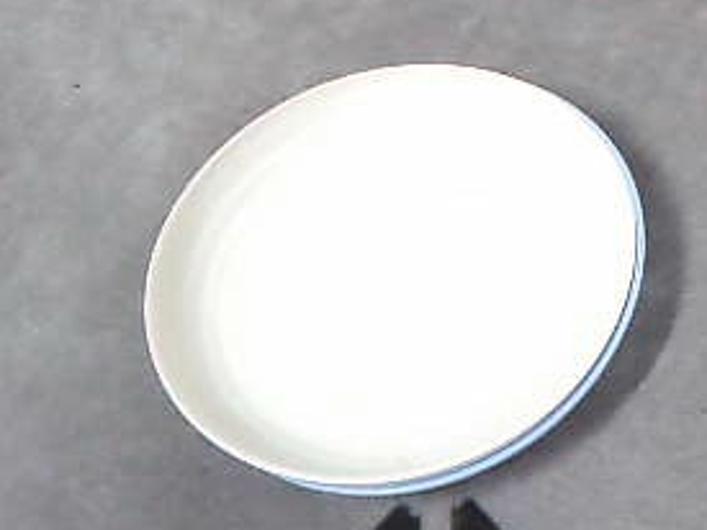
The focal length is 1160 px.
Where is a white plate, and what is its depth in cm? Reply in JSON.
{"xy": [394, 271], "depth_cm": 49.1}
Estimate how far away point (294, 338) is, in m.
0.487
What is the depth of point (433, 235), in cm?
49.5
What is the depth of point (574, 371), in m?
0.432
